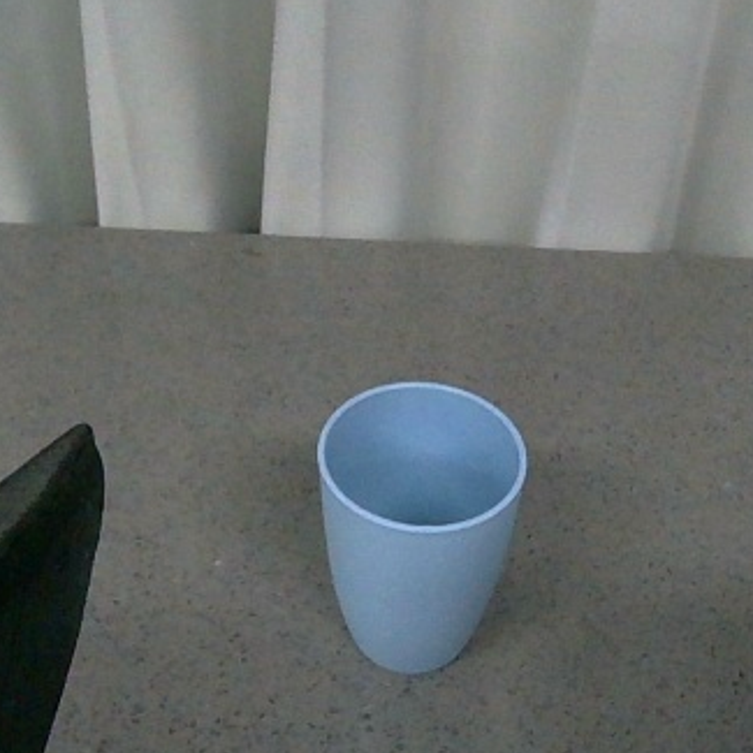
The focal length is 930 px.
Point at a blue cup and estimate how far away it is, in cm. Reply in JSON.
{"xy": [420, 457], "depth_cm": 39.2}
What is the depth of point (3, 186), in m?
0.67
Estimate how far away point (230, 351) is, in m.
0.56
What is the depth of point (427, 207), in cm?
67.7
